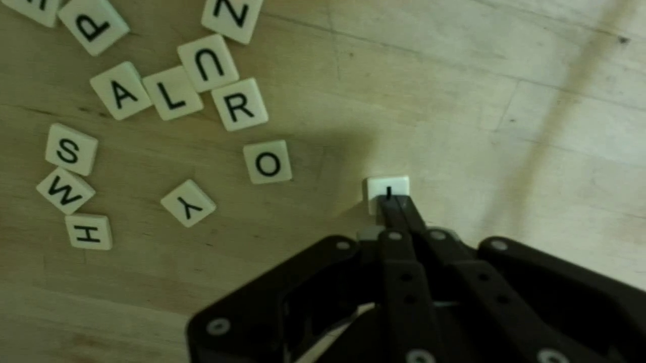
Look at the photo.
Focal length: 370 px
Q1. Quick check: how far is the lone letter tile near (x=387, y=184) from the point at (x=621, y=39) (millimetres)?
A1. 105mm

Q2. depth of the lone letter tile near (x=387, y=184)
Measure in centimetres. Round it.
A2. 17cm

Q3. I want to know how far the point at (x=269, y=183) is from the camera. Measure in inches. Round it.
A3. 7in

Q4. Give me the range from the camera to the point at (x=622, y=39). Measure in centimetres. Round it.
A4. 14cm

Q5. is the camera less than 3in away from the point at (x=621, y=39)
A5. no

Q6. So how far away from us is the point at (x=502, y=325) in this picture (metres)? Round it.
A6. 0.08m

